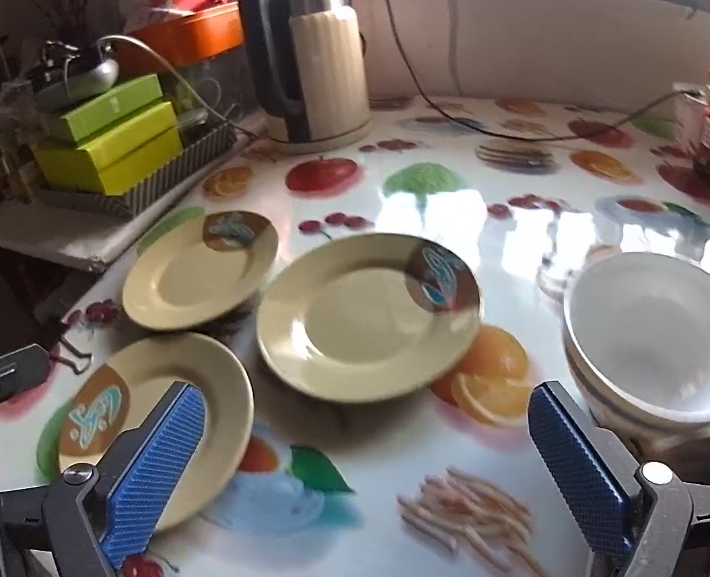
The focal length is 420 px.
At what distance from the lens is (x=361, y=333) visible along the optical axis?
265 millimetres

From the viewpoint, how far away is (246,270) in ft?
1.074

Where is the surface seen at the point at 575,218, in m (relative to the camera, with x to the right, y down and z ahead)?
(0.198, -0.061, 0.331)

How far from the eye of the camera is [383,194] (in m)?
0.401

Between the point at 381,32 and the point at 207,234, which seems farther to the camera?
the point at 381,32

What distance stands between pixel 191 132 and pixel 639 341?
60.8 centimetres

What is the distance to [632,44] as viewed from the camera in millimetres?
439

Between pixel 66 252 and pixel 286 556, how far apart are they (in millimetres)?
459

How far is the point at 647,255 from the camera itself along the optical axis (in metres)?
0.188

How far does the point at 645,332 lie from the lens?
18.7cm

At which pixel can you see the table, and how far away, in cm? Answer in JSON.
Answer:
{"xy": [365, 565], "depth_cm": 16.5}

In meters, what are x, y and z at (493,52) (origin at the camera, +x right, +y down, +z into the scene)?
(0.217, -0.368, 0.547)

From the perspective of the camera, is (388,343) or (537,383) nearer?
(537,383)

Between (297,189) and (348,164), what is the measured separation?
0.071 metres

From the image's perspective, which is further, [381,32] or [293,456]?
[381,32]

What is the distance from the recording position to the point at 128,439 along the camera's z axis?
3.22 inches

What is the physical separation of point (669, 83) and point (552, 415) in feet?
2.169

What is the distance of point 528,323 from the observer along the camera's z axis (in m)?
0.256
